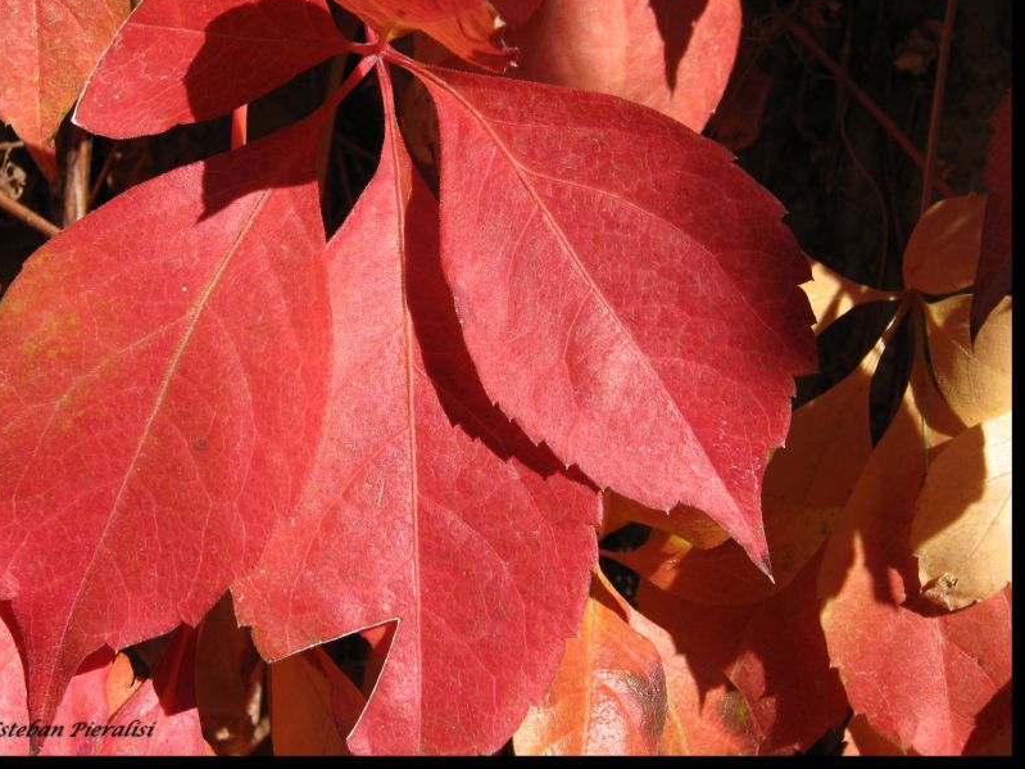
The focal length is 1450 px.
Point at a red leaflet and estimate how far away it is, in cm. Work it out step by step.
Position in the image: (418, 518)
Opposite edges: (388, 86), (459, 749)
Size in pixels = √((459 - 388)² + (749 - 86)²) = 667 px
True size ≈ 10.5 cm
Distance from the camera = focal length × true size / size in pixels = 1450 × 10.5 / 667 = 22.8 cm
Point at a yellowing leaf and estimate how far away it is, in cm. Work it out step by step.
Position in the image: (966, 516)
Opposite edges: (951, 609), (984, 424)
Size in pixels = √((984 - 951)² + (609 - 424)²) = 188 px
True size ≈ 3.2 cm
Distance from the camera = focal length × true size / size in pixels = 1450 × 3.2 / 188 = 24.7 cm
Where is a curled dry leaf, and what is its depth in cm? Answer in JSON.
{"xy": [416, 7], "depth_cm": 21.4}
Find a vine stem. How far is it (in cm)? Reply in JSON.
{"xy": [944, 59], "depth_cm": 29.7}
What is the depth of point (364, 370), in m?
0.231
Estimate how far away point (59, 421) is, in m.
0.223
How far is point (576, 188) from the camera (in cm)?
22.5
